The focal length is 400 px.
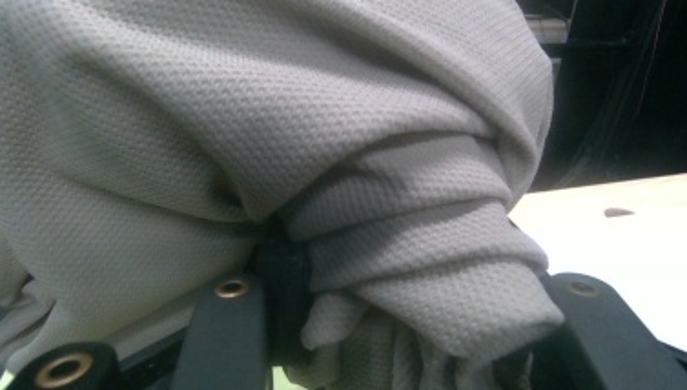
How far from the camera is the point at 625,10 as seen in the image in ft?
3.91

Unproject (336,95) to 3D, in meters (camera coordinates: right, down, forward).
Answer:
(-0.001, -0.016, 0.063)

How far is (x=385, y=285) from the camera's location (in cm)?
7.0

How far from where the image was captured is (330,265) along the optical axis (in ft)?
0.25

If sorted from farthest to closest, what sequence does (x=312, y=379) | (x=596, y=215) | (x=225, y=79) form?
(x=596, y=215), (x=312, y=379), (x=225, y=79)

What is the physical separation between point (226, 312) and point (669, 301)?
0.43 m

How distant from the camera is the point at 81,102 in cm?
6.2

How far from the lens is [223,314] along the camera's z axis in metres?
0.07

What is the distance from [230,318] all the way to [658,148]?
1658 mm

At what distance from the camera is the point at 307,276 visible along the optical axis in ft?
0.25

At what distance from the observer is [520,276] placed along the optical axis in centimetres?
6.6

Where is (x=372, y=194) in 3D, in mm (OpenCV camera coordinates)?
(5, 0, 68)

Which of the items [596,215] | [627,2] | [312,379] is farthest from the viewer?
[627,2]

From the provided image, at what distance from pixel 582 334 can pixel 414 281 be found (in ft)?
0.09

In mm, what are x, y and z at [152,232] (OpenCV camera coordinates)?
(-38, 7, 78)

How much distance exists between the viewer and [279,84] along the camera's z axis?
6.1 cm

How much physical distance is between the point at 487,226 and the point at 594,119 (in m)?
1.55

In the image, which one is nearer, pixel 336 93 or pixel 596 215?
pixel 336 93

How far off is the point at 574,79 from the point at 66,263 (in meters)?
1.52

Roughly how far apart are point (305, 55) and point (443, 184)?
32 mm

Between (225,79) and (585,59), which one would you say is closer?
(225,79)

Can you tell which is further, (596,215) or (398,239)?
(596,215)

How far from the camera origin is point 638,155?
134.2 cm
